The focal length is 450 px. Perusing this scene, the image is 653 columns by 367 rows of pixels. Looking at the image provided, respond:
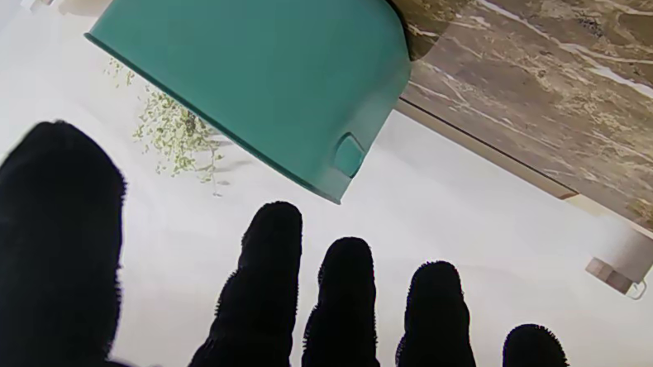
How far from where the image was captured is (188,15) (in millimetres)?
345

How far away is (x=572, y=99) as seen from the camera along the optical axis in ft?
1.018

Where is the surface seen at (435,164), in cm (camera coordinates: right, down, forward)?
(14.7, -2.5, 62.2)

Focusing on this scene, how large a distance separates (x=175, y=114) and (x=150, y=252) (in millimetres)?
233

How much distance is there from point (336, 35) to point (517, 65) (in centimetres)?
12.6

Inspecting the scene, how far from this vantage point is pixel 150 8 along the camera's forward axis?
13.90 inches

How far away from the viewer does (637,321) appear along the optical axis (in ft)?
1.682

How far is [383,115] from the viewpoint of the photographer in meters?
0.414

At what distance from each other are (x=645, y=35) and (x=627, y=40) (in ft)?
0.034

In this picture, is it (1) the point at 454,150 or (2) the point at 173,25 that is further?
(1) the point at 454,150

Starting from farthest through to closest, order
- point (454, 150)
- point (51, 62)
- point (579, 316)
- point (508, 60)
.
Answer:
point (51, 62), point (454, 150), point (579, 316), point (508, 60)

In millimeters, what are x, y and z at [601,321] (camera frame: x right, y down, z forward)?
(311, 157, 522)

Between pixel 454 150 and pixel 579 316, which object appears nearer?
pixel 579 316

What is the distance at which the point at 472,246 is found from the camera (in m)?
0.583

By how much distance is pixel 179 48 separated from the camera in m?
0.338

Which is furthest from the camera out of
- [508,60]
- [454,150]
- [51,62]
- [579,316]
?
[51,62]

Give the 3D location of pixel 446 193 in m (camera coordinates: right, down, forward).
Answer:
(0.159, 0.014, 0.608)

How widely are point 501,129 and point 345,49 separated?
202 millimetres

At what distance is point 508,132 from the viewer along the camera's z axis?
44.2 centimetres

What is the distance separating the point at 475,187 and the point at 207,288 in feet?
1.341

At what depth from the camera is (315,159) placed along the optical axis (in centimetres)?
33.0

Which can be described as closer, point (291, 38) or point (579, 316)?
point (291, 38)

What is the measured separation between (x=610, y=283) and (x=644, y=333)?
0.060 m
